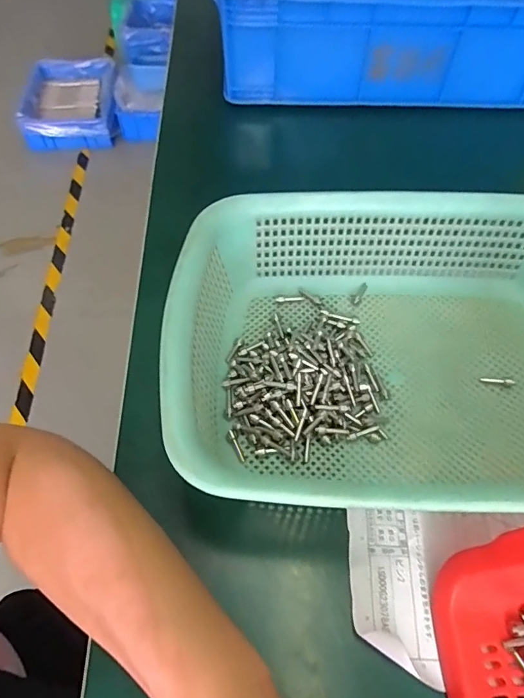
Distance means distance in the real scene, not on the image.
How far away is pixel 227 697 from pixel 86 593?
8.2 centimetres

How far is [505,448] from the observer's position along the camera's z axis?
1.007ft

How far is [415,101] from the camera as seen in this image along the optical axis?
0.542 meters

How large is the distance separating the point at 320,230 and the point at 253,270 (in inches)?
2.42

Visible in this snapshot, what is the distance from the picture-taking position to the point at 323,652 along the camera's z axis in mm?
245

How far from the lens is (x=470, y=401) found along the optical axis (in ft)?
1.081

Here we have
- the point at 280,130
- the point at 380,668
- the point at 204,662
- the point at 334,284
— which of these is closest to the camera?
the point at 204,662

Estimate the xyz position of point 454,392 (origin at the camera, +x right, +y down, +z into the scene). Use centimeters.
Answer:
(14.1, 3.3, 33.4)

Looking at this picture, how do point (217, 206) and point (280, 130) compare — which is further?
point (280, 130)

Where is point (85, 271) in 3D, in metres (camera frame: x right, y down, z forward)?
(-0.502, -0.218, 1.341)

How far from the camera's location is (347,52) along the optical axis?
50.3 cm

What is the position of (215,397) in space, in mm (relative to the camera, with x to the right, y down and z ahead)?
(-31, 34, 314)

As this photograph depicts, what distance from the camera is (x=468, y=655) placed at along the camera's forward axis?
233 millimetres

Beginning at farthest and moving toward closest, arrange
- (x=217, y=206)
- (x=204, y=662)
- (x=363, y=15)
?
(x=363, y=15) > (x=217, y=206) > (x=204, y=662)

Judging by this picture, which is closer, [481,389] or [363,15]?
[481,389]

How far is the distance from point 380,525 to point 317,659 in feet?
0.276

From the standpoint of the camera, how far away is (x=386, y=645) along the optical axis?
0.776 feet

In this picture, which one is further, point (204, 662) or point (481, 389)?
point (481, 389)

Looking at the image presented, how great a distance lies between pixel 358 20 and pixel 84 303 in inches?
40.72

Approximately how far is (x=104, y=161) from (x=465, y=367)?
61.37 inches

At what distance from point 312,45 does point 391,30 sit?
0.264 ft

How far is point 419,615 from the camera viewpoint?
0.839ft

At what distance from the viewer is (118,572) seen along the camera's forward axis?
0.698ft
